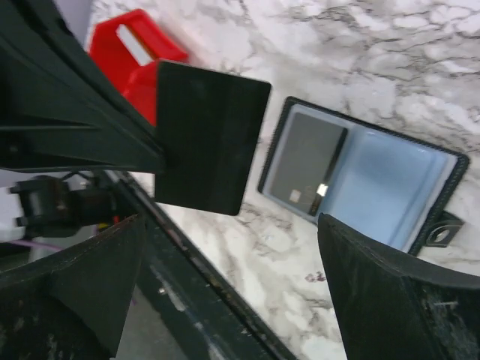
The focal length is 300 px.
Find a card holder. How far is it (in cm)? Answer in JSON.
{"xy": [394, 180], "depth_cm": 22.9}
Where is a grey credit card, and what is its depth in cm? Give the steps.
Pixel: (310, 144)
Edges: (289, 205), (319, 120)
Size in the image = sqrt((319 - 289)^2 + (205 - 120)^2) = 90 px
Actual size: about 8.5 cm
Depth = focal length * actual size / size in the image = 300 * 8.5 / 90 = 28.3 cm
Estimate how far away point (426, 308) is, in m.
0.060
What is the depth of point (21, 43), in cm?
11.9
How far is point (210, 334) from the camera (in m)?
0.391
